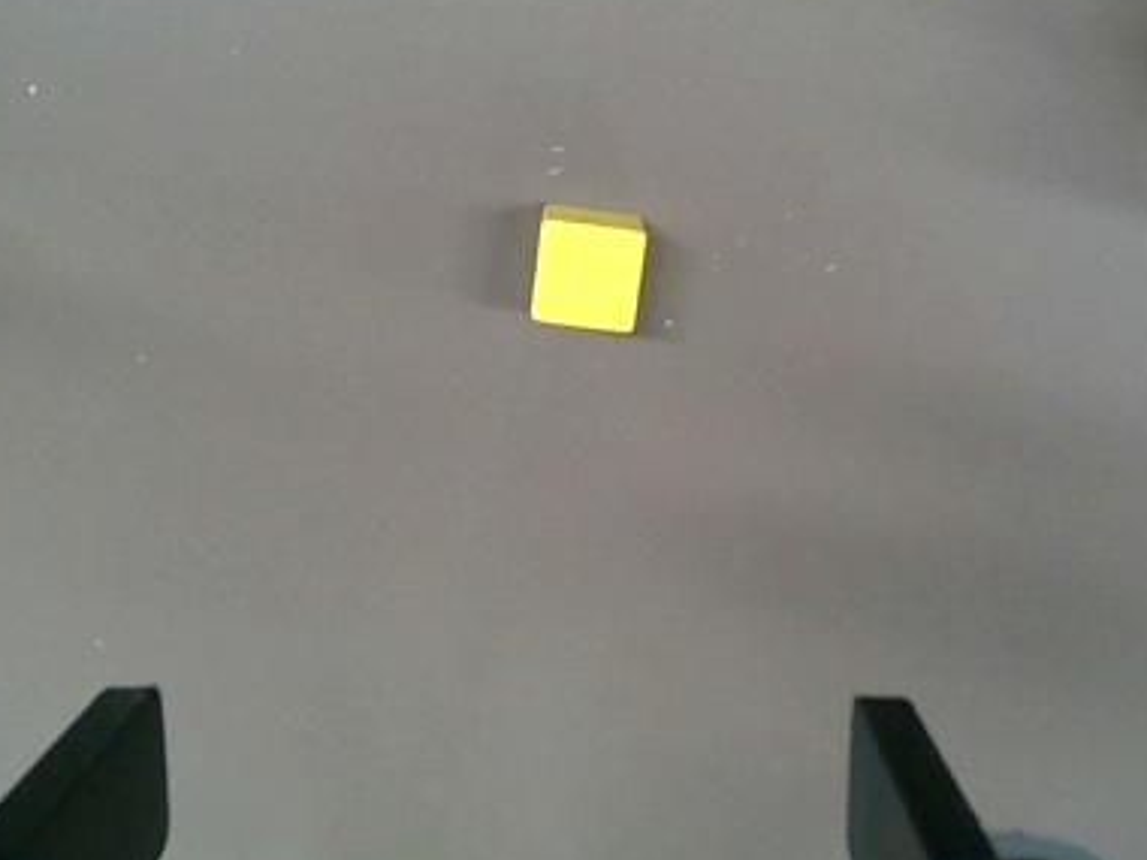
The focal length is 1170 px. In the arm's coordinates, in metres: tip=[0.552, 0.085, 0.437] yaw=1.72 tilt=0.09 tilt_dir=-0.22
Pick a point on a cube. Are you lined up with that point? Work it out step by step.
Cube: pixel (590, 270)
Going straight down, the gripper lands at: (591, 263)
Gap right in the image ≈ -0.001 m
Gap up in the image ≈ -0.003 m
Image right, in the arm's axes = (cos(yaw), sin(yaw)) = (cos(1.72), sin(1.72)) = (-0.149, 0.989)
Image up, in the arm's axes = (-sin(yaw), cos(yaw)) = (-0.989, -0.149)
Move = gap right × image right + gap up × image up = -0.001 × (-0.149, 0.989) + (-0.003) × (-0.989, -0.149) = (0.003, -0.001) m
Goal = tip + move = (0.552, 0.085) + (0.003, -0.001) = (0.555, 0.084) m
Distance to move = √(0.003² + (-0.001)²) = 0.003 m
Lined up (within 0.02 m)? 0.003 < 0.02, so yes
